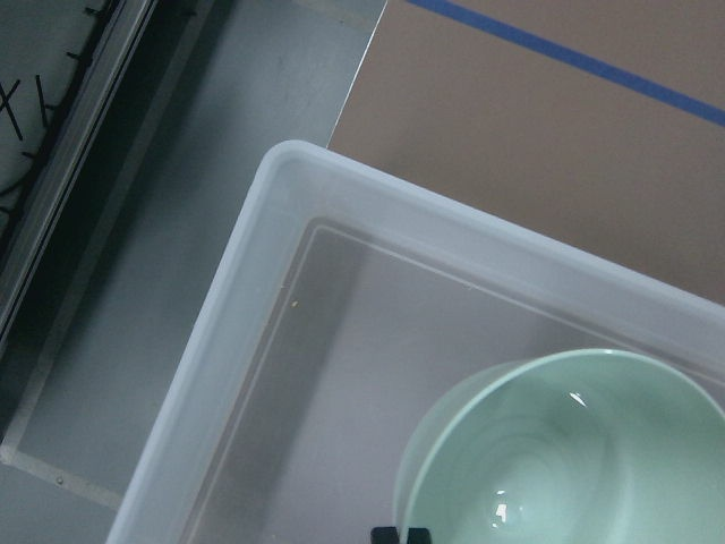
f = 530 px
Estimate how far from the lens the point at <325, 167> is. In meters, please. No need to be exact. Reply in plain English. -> Maybe 0.22 m.
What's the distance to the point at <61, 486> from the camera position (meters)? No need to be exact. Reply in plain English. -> Looks like 1.09 m.
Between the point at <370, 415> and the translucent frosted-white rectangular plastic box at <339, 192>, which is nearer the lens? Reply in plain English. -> The closer one is the translucent frosted-white rectangular plastic box at <339, 192>.
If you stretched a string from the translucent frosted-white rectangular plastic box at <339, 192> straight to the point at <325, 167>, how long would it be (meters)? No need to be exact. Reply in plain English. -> Just about 0.04 m.
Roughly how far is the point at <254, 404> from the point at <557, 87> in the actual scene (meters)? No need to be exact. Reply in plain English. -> roughly 0.27 m
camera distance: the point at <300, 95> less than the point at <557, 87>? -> No
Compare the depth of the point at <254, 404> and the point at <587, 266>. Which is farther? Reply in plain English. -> That's the point at <254, 404>.
